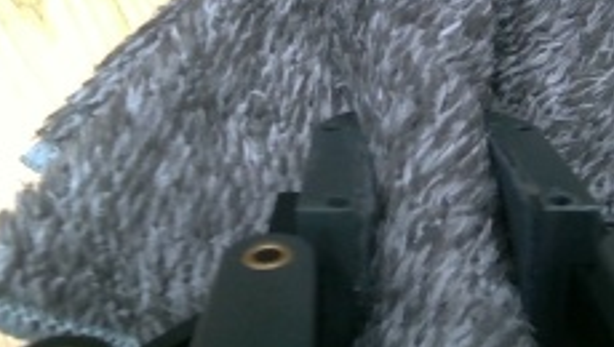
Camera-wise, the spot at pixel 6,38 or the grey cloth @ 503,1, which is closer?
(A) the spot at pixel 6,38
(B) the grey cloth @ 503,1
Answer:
(B)
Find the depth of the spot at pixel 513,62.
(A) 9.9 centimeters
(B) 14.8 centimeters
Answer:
(A)
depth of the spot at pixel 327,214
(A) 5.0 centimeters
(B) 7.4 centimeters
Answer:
(B)
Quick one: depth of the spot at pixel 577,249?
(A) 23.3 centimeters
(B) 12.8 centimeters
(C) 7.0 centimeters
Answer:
(C)
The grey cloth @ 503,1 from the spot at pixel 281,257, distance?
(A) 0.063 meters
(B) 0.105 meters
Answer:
(A)
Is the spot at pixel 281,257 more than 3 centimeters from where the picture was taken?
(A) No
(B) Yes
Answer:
(B)
